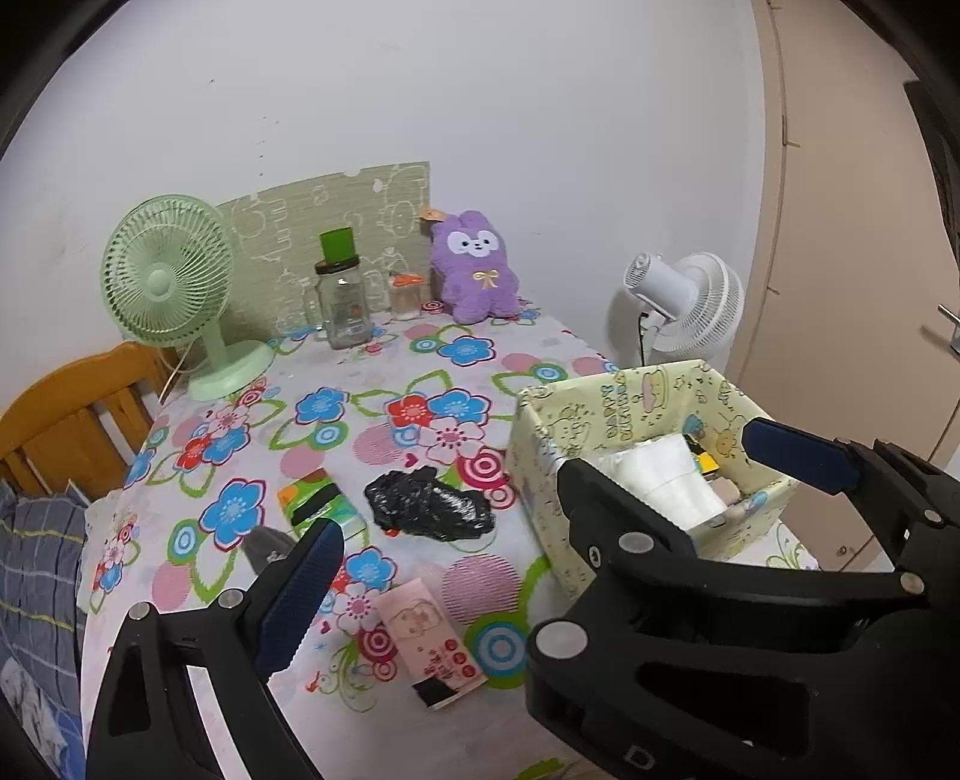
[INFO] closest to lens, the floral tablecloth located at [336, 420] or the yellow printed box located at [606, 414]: yellow printed box
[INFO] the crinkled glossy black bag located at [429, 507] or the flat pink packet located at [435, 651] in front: flat pink packet
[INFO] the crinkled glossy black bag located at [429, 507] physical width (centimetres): 5.5
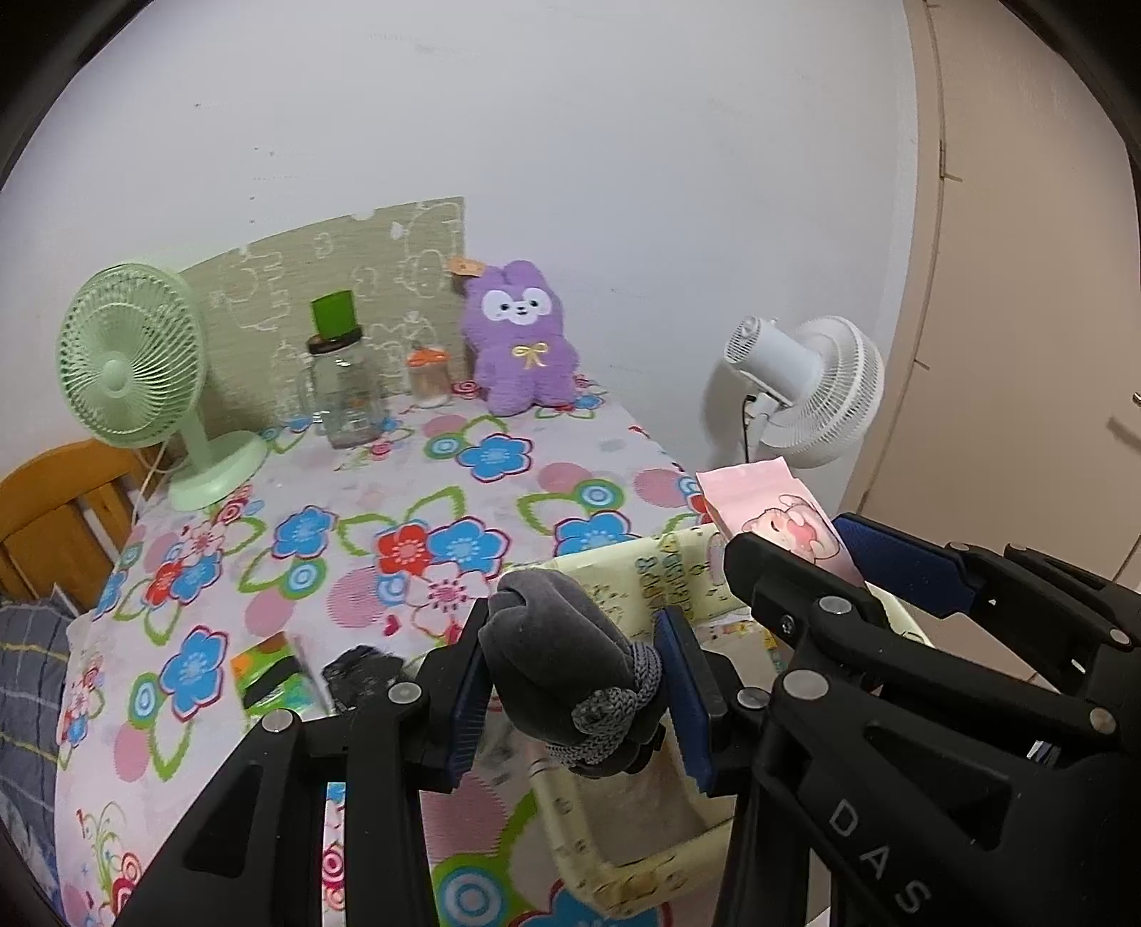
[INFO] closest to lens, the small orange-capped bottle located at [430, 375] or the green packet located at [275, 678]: green packet
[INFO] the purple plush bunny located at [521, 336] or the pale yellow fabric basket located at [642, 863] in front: pale yellow fabric basket
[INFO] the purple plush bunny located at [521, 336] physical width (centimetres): 12.3
